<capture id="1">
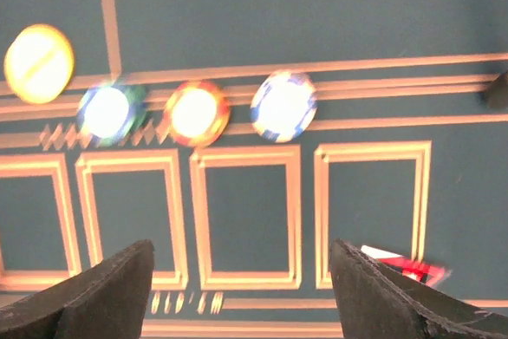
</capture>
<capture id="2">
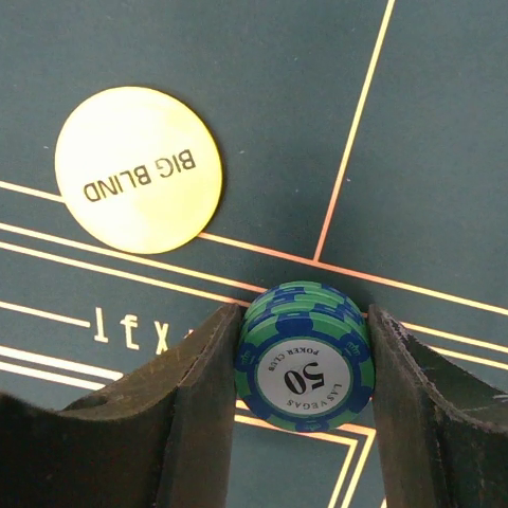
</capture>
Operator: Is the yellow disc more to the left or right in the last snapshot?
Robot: Left
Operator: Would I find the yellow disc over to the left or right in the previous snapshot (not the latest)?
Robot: Left
